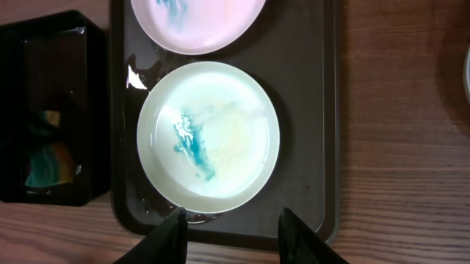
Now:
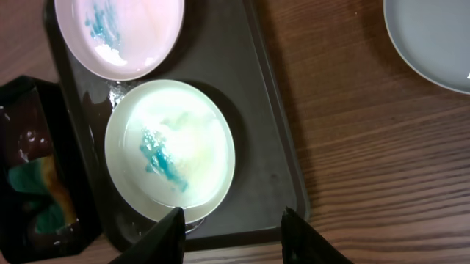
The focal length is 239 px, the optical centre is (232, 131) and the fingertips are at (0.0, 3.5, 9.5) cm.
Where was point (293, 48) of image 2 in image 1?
[361, 68]
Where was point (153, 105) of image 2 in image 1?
[202, 86]
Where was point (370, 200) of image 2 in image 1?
[398, 235]
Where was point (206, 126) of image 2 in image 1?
[251, 121]
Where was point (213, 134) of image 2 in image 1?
[256, 130]
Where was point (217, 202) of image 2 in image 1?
[243, 201]
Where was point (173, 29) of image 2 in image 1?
[247, 17]
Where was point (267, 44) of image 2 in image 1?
[339, 57]
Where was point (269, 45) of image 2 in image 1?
[340, 58]
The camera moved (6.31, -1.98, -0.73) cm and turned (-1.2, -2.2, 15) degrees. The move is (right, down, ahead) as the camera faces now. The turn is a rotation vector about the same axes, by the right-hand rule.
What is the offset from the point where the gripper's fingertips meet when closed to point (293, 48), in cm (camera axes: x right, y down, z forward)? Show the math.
Same point in image 1: (361, 68)
Lens distortion: small
Corrected for the turn = (361, 68) rotated by (1.2, 2.2, -15) degrees = (352, 28)
Parallax in x = 352 − 293 = 59 px
Pixels from centre = 352 − 232 = 120 px
Depth = (focal length × move right − pixels from centre × move ahead) ÷ parallax = (239 × 6.31 − 120 × (-0.73)) ÷ 59 = (1508.09 − (-87.6)) ÷ 59 = 1595.69 ÷ 59 = 27.0 cm
Right of the camera = (x − centre x) × depth ÷ focal length = (293 − 232) × 27.0 ÷ 239 = 6.9 cm
Down from the camera = (y − centre y) × depth ÷ focal length = (48 − 131) × 27.0 ÷ 239 = -9.4 cm
Offset = (right, down, depth) − fingertips = (6.9, -9.4, 27.0) − (0.0, 3.5, 9.5) = (6.9, -12.9, 17.5) cm
Would closing now pinch that exact spot? no
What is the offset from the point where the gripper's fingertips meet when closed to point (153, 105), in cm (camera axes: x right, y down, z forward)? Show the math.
Same point in image 1: (202, 86)
Lens distortion: small
Corrected for the turn = (202, 86) rotated by (1.2, 2.2, -15) degrees = (200, 89)
Parallax in x = 200 − 153 = 47 px
Pixels from centre = 200 − 232 = -32 px
Depth = (focal length × move right − pixels from centre × move ahead) ÷ parallax = (239 × 6.31 − (-32) × (-0.73)) ÷ 47 = (1508.09 − 23.36) ÷ 47 = 1484.73 ÷ 47 = 31.6 cm
Right of the camera = (x − centre x) × depth ÷ focal length = (153 − 232) × 31.6 ÷ 239 = -10.4 cm
Down from the camera = (y − centre y) × depth ÷ focal length = (105 − 131) × 31.6 ÷ 239 = -3.4 cm
Offset = (right, down, depth) − fingertips = (-10.4, -3.4, 31.6) − (0.0, 3.5, 9.5) = (-10.4, -6.9, 22.1) cm
Would closing now pinch that exact spot? no
